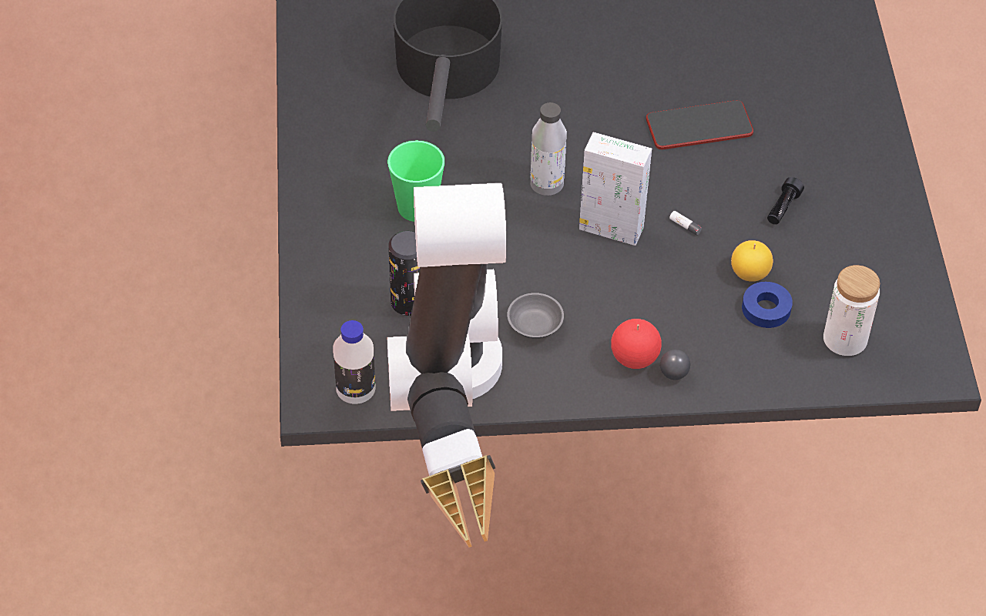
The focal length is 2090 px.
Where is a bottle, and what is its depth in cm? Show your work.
Location: (353, 364)
Opposite edges: (334, 363), (374, 360)
Size in the image = √((374 - 334)² + (363 - 360)²) = 40 px
Real size ≈ 5.4 cm
Distance = focal length × real size / size in the image = 2090 × 5.4 / 40 = 282.1 cm
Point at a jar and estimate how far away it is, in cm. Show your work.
Location: (852, 310)
Opposite edges: (830, 305), (873, 315)
Size in the image = √((873 - 830)² + (315 - 305)²) = 44 px
Real size ≈ 6.1 cm
Distance = focal length × real size / size in the image = 2090 × 6.1 / 44 = 289.8 cm
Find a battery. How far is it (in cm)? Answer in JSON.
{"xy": [685, 222], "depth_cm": 312.0}
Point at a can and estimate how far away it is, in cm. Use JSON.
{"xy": [403, 271], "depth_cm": 293.7}
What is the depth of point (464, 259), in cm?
258.3
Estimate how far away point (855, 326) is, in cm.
292.3
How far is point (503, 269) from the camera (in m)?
3.075
